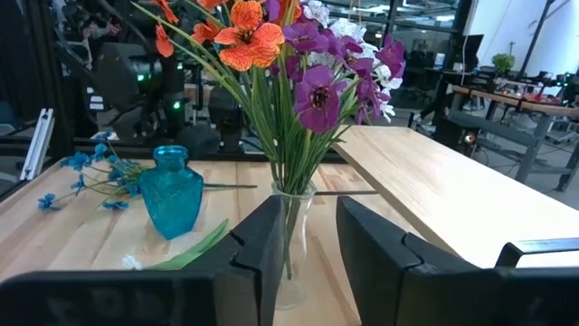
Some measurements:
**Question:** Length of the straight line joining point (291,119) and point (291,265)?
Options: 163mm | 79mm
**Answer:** 163mm

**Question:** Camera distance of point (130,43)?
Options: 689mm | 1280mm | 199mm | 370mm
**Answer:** 370mm

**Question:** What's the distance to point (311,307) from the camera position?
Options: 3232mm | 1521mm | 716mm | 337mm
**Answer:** 337mm

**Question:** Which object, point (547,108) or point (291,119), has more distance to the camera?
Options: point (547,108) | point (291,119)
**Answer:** point (547,108)

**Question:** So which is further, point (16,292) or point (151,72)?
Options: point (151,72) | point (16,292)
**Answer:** point (151,72)

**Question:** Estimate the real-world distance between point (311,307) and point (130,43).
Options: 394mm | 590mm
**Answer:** 394mm

